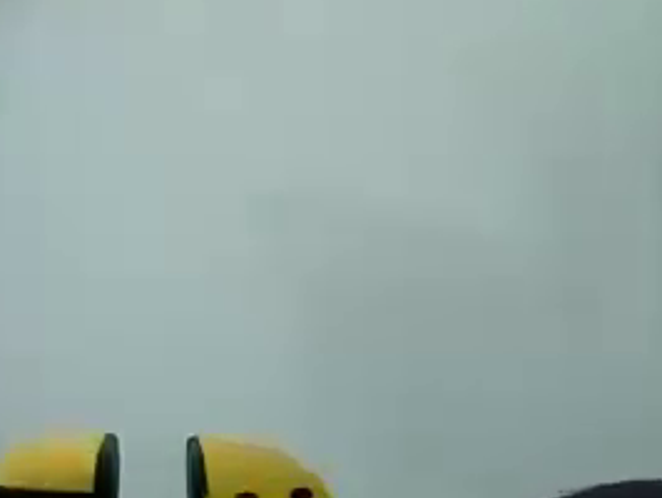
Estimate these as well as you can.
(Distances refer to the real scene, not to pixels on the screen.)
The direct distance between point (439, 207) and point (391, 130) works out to 12.5 centimeters.
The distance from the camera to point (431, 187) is 67.6 centimeters.
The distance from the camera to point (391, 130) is 70.4 centimeters.
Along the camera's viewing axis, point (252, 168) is 71.7 centimeters out.
